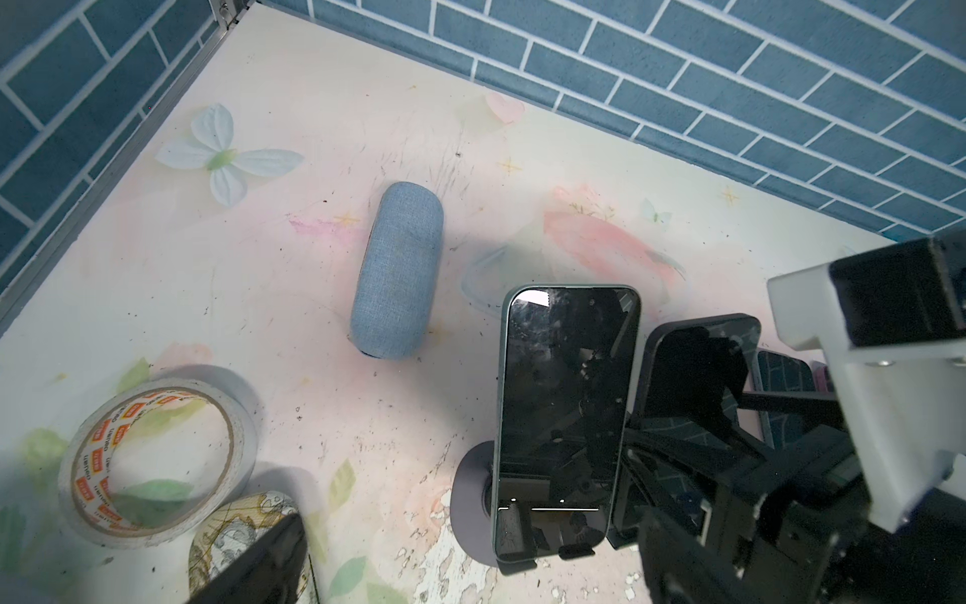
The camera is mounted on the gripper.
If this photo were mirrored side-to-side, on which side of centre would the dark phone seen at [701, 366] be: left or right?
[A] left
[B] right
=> A
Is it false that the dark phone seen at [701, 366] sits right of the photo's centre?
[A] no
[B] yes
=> A
